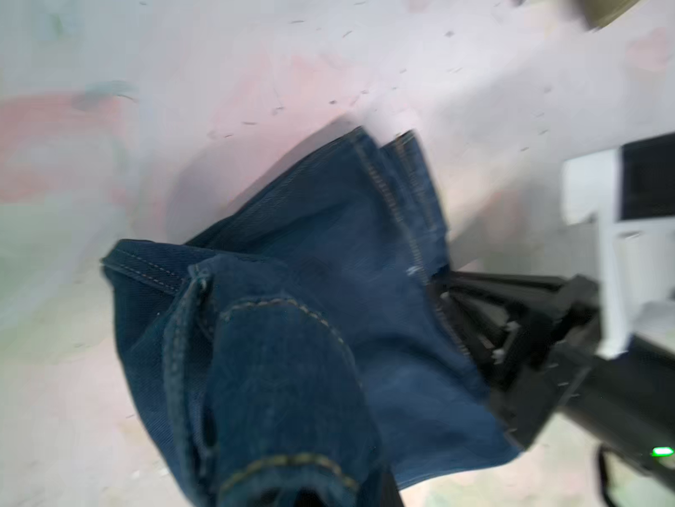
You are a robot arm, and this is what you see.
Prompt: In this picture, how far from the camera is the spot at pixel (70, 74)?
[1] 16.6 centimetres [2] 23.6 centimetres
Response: 2

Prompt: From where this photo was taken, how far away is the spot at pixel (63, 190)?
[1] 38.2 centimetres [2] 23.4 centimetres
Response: 2

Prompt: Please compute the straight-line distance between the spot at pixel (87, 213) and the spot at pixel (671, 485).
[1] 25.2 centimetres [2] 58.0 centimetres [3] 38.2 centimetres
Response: 3

